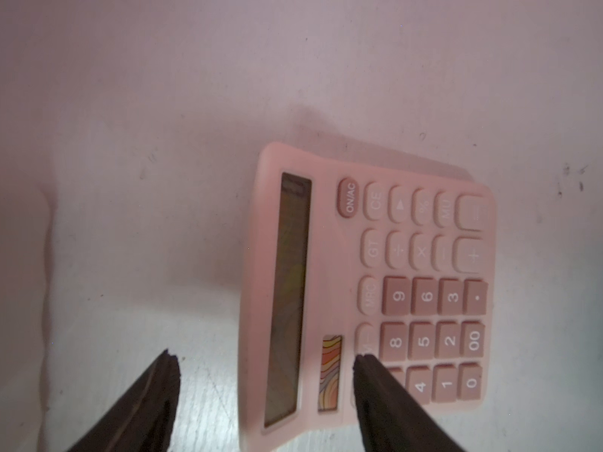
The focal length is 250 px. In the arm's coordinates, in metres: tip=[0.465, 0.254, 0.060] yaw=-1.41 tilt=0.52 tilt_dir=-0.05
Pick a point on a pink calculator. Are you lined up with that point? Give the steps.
Pink calculator: pixel (410, 274)
Spot straight below the gripper: (271, 361)
Error right in the picture ≈ 0.073 m
Error up in the picture ≈ 0.030 m
Picture right, in the arm's axes = (cos(yaw), sin(yaw)) = (cos(-1.41), sin(-1.41)) = (0.160, -0.987)
Picture up, in the arm's axes = (-sin(yaw), cos(yaw)) = (0.987, 0.160)
Move = error right × picture right + error up × picture up = 0.073 × (0.160, -0.987) + 0.030 × (0.987, 0.160) = (0.041, -0.067) m
Target = tip + move = (0.465, 0.254) + (0.041, -0.067) = (0.506, 0.187) m
Distance to move = √(0.041² + (-0.067)²) = 0.079 m
Lined up (within 0.02 m)? 0.079 ≥ 0.02, so no
